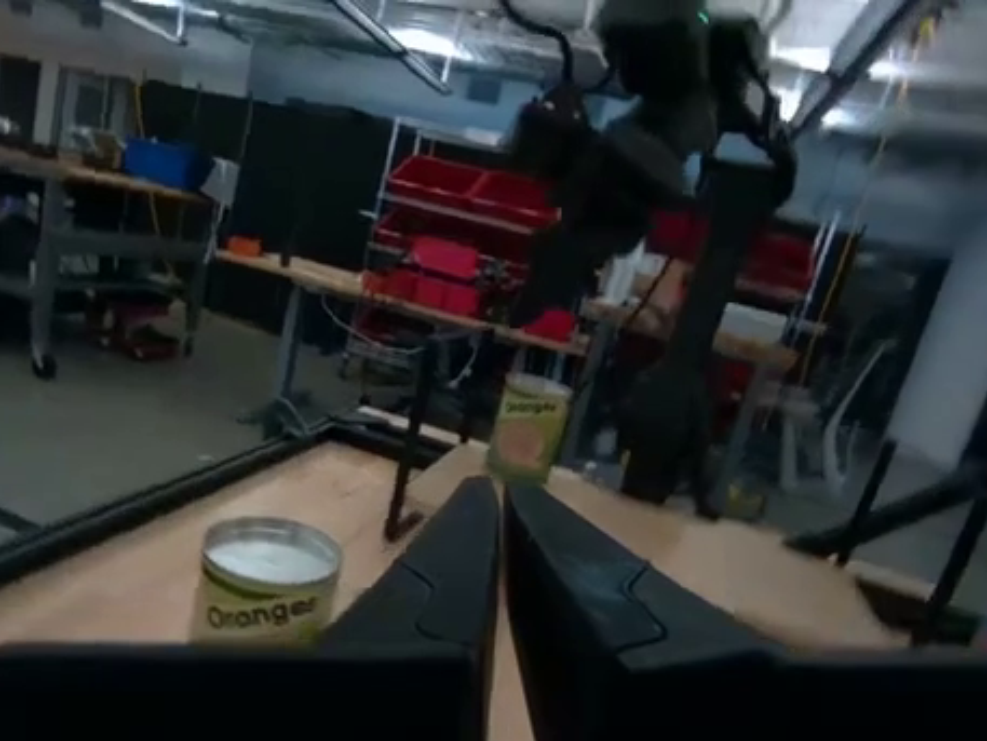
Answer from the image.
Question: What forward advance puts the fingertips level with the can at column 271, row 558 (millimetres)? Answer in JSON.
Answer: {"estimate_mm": 190}

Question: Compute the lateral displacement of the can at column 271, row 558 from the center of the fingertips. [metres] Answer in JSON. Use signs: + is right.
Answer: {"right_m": -0.094}

